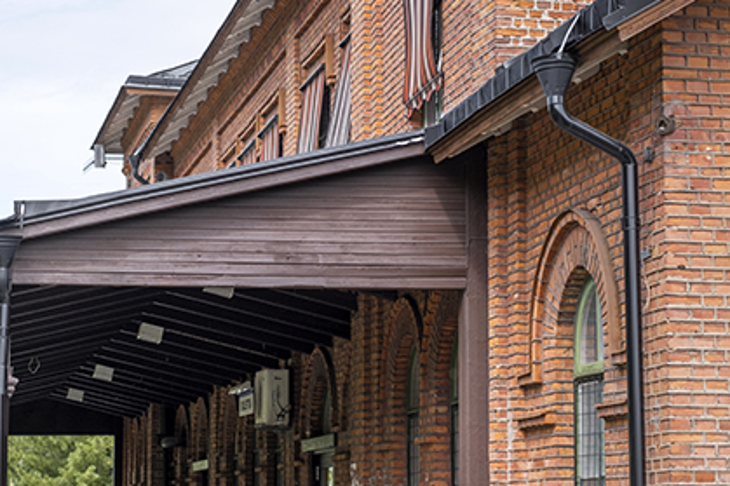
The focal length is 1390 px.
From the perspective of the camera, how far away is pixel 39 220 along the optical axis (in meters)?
9.93

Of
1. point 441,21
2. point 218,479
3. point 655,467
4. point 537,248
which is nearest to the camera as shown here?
point 655,467

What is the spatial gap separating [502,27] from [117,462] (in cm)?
2278

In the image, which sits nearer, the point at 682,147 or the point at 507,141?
the point at 682,147

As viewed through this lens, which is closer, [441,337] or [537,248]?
[537,248]

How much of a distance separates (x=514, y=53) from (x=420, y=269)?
184 cm

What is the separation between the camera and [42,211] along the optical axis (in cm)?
992

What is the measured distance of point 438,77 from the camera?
40.1ft

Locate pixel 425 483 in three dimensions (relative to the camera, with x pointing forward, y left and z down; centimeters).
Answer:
(1264, -56, 219)

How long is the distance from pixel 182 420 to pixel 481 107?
1757 cm

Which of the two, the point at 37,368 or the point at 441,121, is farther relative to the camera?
the point at 37,368

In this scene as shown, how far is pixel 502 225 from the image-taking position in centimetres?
1071

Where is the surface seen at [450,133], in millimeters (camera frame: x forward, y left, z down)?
(10375, -627, -809)

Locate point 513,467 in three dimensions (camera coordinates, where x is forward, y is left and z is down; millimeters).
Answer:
(10524, -1117, 1700)

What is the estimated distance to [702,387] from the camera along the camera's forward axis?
828 centimetres

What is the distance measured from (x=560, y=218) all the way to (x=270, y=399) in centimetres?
862

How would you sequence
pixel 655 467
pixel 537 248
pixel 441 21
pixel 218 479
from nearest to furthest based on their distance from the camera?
pixel 655 467, pixel 537 248, pixel 441 21, pixel 218 479

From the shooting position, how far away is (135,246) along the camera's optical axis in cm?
1023

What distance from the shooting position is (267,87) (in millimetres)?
20648

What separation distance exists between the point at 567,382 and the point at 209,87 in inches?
596

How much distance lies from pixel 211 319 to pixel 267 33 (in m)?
5.54

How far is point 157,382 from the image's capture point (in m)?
22.9

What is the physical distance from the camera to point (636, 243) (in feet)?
27.7
